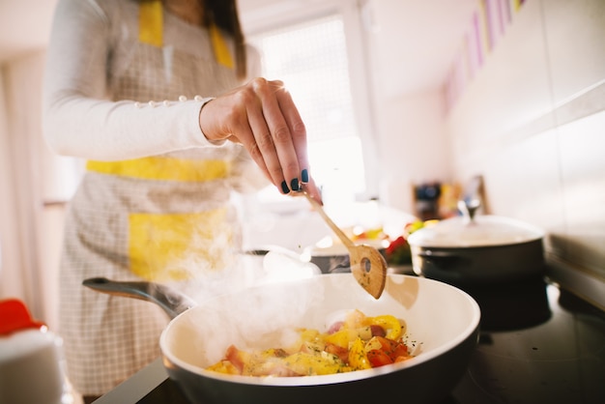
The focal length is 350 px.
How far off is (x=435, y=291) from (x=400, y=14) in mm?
1928

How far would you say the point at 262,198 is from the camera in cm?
278

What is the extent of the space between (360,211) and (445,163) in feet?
6.50

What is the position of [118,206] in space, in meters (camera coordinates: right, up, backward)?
(-0.49, -0.01, -0.91)

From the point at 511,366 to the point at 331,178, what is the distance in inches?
68.5

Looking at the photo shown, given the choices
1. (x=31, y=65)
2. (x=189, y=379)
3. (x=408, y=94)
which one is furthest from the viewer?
(x=408, y=94)

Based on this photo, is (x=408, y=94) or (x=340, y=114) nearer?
(x=340, y=114)

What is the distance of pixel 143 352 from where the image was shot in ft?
2.97

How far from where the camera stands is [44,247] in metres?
3.13

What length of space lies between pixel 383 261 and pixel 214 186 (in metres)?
0.65

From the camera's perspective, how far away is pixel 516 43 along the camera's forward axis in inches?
45.1

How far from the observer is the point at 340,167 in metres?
2.25

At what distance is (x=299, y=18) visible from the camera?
101 inches

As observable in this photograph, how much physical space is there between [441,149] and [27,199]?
421 centimetres

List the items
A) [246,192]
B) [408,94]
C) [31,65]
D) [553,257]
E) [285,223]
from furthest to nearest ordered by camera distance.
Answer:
[408,94]
[31,65]
[285,223]
[246,192]
[553,257]

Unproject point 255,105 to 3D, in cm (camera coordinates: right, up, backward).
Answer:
(-7, 14, -49)

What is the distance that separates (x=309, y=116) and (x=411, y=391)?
2389mm

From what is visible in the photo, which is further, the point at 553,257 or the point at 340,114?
the point at 340,114

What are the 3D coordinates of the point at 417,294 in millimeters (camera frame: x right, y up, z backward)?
(187, -150, -562)

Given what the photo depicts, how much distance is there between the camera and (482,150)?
1.86 meters

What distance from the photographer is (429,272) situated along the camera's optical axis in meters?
0.85

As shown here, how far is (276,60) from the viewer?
2.65 m

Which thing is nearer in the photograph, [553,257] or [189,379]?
[189,379]
